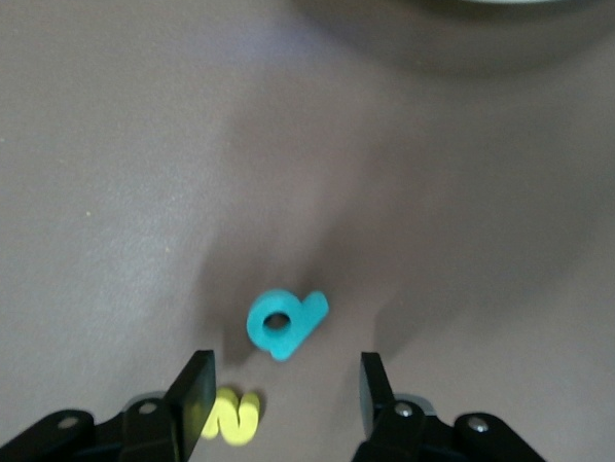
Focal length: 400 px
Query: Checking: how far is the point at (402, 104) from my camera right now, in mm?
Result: 153 mm
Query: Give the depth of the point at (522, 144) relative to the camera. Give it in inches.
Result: 6.2 in
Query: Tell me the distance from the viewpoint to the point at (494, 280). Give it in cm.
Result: 16.7 cm
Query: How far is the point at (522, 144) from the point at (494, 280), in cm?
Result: 5.7 cm
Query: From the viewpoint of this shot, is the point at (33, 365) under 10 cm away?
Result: nope
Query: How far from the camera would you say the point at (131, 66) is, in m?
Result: 0.150 m
